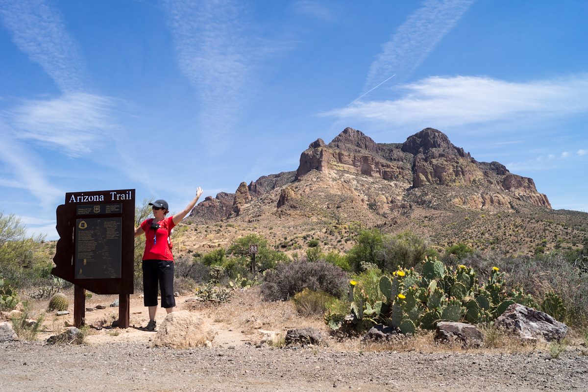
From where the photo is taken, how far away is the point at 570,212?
207 ft

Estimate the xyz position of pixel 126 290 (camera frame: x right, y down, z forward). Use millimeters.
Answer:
(-3090, 1737, 8016)

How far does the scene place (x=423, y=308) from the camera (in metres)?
6.87

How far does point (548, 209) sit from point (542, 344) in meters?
80.4

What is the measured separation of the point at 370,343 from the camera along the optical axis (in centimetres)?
636

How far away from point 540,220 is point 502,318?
45549 mm

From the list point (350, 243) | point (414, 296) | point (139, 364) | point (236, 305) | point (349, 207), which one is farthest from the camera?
point (349, 207)

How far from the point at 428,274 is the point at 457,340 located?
6.25 ft

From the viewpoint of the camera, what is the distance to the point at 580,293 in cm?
733

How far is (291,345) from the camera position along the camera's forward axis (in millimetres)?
6344

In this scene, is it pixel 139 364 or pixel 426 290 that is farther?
pixel 426 290

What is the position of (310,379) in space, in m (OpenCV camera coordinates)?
(0.18, 1.99, 4.72)

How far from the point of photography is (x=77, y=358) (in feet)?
18.7

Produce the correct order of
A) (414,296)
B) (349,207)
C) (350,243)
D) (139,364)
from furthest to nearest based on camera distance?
(349,207)
(350,243)
(414,296)
(139,364)

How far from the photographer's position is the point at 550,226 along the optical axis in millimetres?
42562

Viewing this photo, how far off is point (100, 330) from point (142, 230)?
1.98 m

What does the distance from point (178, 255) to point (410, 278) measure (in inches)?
1313

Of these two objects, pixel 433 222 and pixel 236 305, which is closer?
pixel 236 305

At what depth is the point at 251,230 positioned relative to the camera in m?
57.2

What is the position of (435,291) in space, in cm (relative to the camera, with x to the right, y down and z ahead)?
(220, 149, 676)

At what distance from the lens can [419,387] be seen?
4375 mm

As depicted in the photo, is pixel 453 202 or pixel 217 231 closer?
pixel 217 231

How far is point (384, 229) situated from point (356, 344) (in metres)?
50.1
